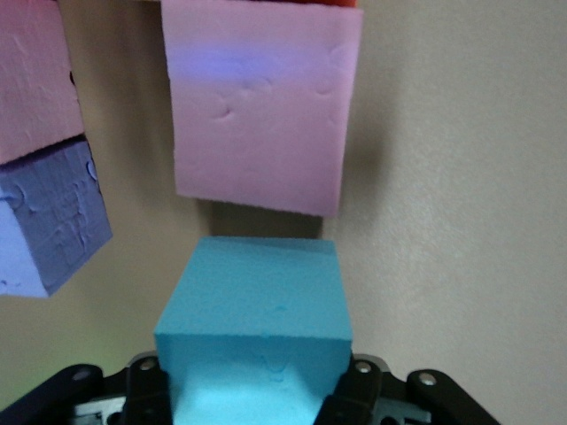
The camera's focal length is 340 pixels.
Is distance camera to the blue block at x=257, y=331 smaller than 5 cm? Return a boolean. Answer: False
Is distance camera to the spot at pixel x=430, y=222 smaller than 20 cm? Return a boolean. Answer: True
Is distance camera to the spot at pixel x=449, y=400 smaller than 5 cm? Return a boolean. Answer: False
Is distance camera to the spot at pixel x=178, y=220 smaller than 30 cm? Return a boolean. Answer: True
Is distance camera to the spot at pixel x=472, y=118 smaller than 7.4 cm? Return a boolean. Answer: False
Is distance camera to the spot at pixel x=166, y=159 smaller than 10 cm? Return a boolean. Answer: False
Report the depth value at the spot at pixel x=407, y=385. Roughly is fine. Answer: 11 cm.
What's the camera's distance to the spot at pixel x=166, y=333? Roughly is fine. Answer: 10 cm.
